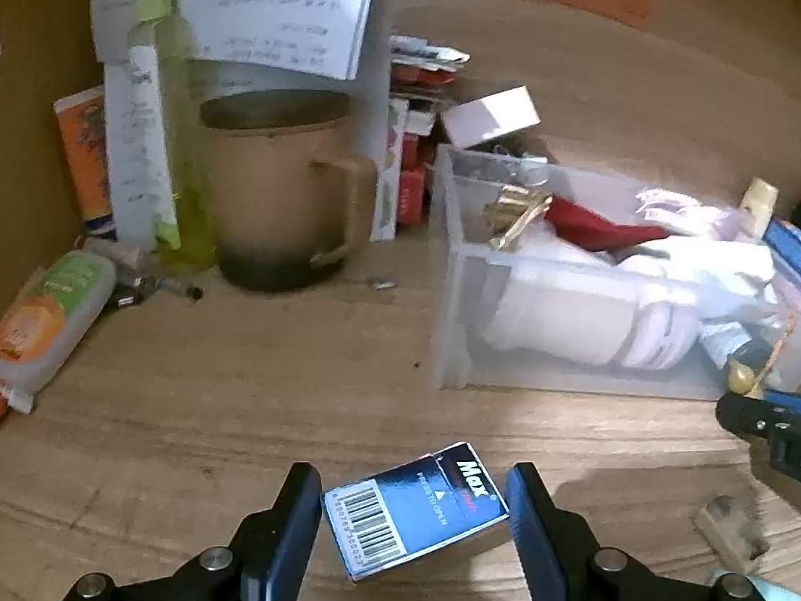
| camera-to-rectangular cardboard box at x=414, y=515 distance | 112 mm. |
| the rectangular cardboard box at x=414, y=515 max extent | 46 mm. |
